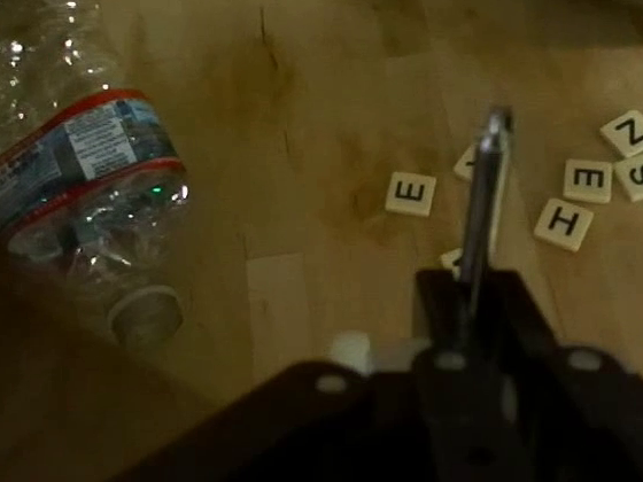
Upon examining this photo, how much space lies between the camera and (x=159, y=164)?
0.325 meters

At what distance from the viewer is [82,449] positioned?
0.319 m

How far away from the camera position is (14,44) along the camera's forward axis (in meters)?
0.356

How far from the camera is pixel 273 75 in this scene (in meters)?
0.394

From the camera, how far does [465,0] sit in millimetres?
402

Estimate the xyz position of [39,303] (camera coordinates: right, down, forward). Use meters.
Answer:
(-0.117, 0.026, 0.348)

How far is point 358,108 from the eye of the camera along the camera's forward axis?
0.380 m

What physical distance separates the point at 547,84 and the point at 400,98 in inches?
2.56

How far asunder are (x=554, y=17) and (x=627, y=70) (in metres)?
0.043

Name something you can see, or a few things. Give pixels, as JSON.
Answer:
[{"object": "screwdriver", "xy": [485, 196]}]

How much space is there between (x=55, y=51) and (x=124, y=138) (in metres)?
0.053

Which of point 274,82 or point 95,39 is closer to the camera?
point 95,39

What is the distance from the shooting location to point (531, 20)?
0.393m

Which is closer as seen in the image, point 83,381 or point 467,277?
point 467,277

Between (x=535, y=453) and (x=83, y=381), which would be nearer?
(x=535, y=453)

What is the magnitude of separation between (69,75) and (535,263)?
0.202 m

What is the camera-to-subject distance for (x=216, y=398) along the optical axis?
0.323 meters

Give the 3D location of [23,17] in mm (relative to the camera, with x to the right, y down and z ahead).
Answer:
(-127, -96, 358)
